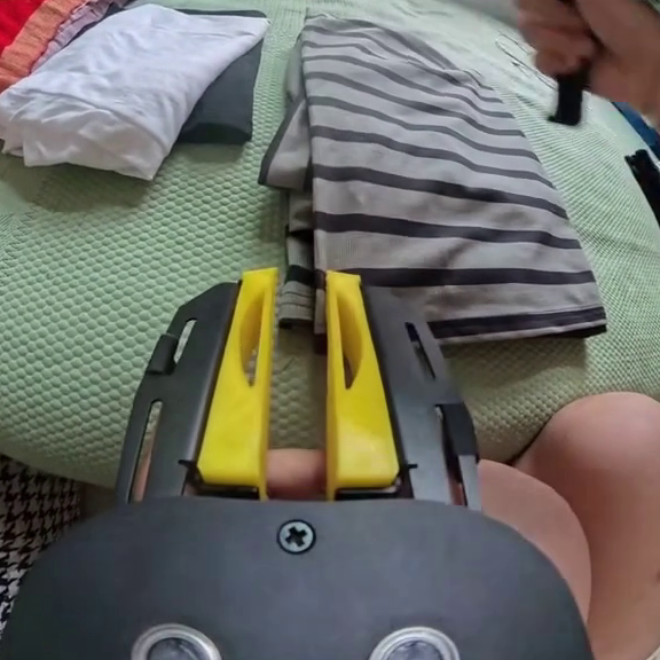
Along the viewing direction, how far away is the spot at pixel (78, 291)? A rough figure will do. 20 cm.
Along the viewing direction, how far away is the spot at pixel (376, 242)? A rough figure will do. 24 cm.
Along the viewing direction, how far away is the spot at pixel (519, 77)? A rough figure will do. 61 cm.
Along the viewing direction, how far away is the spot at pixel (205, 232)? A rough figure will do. 25 cm.
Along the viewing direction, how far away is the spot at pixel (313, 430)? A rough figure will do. 23 cm.
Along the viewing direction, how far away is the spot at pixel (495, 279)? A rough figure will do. 26 cm.
